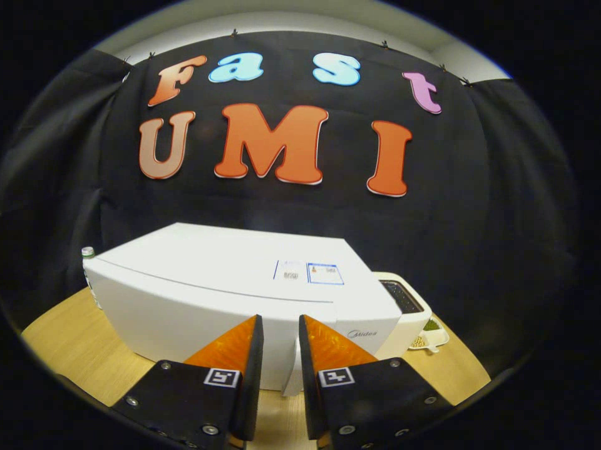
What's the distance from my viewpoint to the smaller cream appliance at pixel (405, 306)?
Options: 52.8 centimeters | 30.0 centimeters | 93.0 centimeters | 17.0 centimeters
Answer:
30.0 centimeters
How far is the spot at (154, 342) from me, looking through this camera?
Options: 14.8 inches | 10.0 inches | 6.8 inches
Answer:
6.8 inches
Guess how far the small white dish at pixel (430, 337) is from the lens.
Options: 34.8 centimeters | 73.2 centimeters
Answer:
34.8 centimeters
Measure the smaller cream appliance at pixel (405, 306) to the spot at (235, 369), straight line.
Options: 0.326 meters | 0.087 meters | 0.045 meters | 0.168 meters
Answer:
0.326 meters
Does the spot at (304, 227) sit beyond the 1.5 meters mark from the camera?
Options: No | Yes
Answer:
No
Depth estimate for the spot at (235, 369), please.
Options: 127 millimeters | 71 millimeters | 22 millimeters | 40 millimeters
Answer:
71 millimeters
